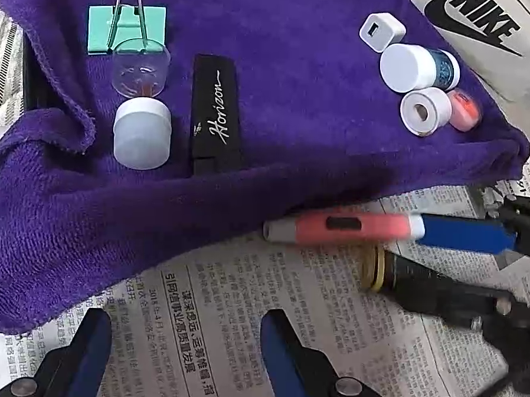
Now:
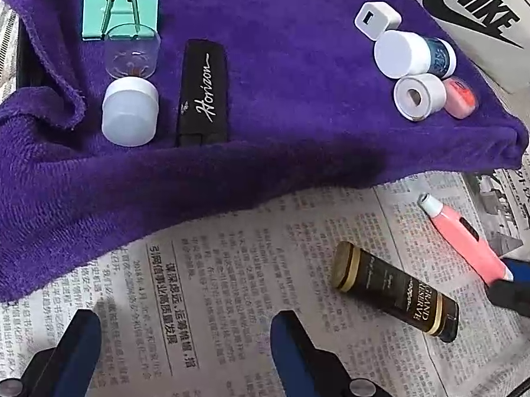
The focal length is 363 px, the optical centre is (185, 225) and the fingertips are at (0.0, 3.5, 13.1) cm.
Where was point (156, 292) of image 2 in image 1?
[172, 320]
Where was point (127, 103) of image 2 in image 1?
[140, 126]
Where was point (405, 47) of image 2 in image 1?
[411, 61]
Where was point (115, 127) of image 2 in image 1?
[128, 150]
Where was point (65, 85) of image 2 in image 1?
[73, 105]
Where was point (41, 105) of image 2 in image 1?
[51, 129]
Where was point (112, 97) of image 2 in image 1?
[123, 119]
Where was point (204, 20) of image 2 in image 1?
[211, 32]
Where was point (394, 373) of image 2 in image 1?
[405, 390]
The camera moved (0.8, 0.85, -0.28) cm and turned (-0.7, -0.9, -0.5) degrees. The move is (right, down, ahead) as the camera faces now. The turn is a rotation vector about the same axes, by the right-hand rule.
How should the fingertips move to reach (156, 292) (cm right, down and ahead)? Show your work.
Same point in image 1: (172, 320)
Lens distortion: too large to triangulate
Estimated depth ≈ 13.4 cm
Right of the camera = (x - centre x) * depth / focal length = (156 - 185) * 13.4 / 363 = -1.1 cm
Down from the camera = (y - centre y) * depth / focal length = (292 - 225) * 13.4 / 363 = 2.5 cm
Offset = (right, down, depth) - fingertips = (-1.1, 2.5, 13.4) - (0.0, 3.5, 13.1) = (-1.1, -1.0, 0.3) cm
Between the fingers? maybe
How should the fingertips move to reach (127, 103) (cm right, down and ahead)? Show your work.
Same point in image 1: (140, 126)
Lens distortion: small
With the camera's turn undone = (140, 126) rotated by (0.7, 0.9, 0.5) degrees = (147, 121)
Disparity in x = 147 - 127 = 20 px
Pixels from centre = 147 - 185 = -38 px
Depth = (focal length * move right - pixels from centre * move ahead) / disparity = (363 * 0.8 - (-38) * (-0.28)) / 20 = (290.4 - 10.64) / 20 = 279.76 / 20 = 14.0 cm
Right of the camera ≈ -2.3 cm
Down from the camera ≈ -4.9 cm
Offset = (right, down, depth) - fingertips = (-2.3, -4.9, 14.0) - (0.0, 3.5, 13.1) = (-2.3, -8.4, 0.9) cm
Between the fingers? no
